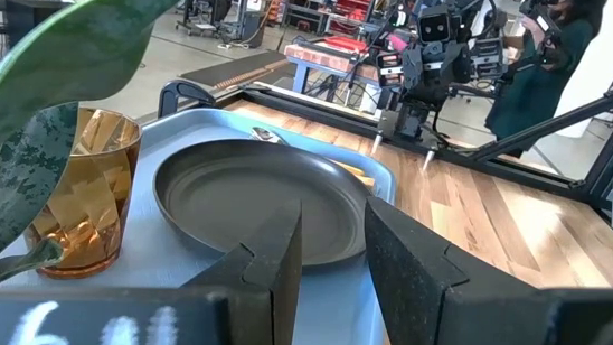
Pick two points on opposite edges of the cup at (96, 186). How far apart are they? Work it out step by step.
Physical size ≈ 13.1 cm
Endpoints: (56, 278), (127, 118)
Size in the image = √((127 - 56)² + (278 - 118)²) = 175 px
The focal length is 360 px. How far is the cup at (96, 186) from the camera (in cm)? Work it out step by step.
Distance from the camera = focal length × physical size / size in the image = 360 × 13.1 / 175 = 26.9 cm
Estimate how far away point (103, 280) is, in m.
0.282
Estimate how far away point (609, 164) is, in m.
0.657
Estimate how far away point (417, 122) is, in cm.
73.0
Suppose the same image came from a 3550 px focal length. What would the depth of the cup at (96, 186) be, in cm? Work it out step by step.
Distance from the camera = focal length × physical size / size in the image = 3550 × 13.1 / 175 = 265.7 cm
